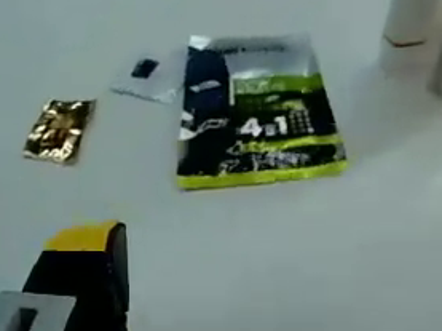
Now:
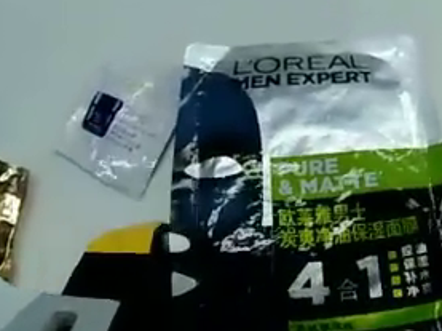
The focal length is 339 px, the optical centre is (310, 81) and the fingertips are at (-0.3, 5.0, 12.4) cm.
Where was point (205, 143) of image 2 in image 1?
[200, 77]
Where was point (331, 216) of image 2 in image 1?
[262, 99]
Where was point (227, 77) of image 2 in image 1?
[211, 51]
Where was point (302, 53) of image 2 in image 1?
[251, 40]
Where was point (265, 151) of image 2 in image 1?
[231, 78]
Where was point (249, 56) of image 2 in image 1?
[223, 41]
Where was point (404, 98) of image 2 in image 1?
[302, 56]
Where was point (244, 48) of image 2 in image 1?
[221, 38]
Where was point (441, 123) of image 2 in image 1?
[320, 67]
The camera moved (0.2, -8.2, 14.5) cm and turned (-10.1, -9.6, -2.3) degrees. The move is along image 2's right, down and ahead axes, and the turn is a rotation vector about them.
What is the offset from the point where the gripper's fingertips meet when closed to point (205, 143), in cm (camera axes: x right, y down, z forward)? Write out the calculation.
In image 1: (200, 77)
Lens distortion: small
With the camera's turn undone = (200, 77) rotated by (10.1, 9.6, 2.3) degrees = (260, 14)
Parallax in y = 14 - 143 = -129 px
Pixels from centre = 14 - 81 = -67 px
Depth = (focal length * move down - pixels from centre * move ahead) / parallax = (339 * (-8.2) - (-67) * 14.5) / (-129) = (-2779.8 - (-971.5)) / (-129) = -1808.3 / (-129) = 14.0 cm
Right of the camera ~ -4.6 cm
Down from the camera ~ 2.6 cm
Offset = (right, down, depth) - fingertips = (-4.6, 2.6, 14.0) - (-0.3, 5.0, 12.4) = (-4.3, -2.4, 1.6) cm
Between the fingers? no
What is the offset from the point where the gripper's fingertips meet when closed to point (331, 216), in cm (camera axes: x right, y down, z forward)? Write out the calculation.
In image 1: (262, 99)
Lens distortion: small
With the camera's turn undone = (262, 99) rotated by (10.1, 9.6, 2.3) degrees = (320, 38)
Parallax in y = 38 - 216 = -178 px
Pixels from centre = 38 - 81 = -43 px
Depth = (focal length * move down - pixels from centre * move ahead) / parallax = (339 * (-8.2) - (-43) * 14.5) / (-178) = (-2779.8 - (-623.5)) / (-178) = -2156.3 / (-178) = 12.1 cm
Right of the camera ~ 0.8 cm
Down from the camera ~ 5.1 cm
Offset = (right, down, depth) - fingertips = (0.8, 5.1, 12.1) - (-0.3, 5.0, 12.4) = (1.1, 0.1, -0.3) cm
Between the fingers? yes
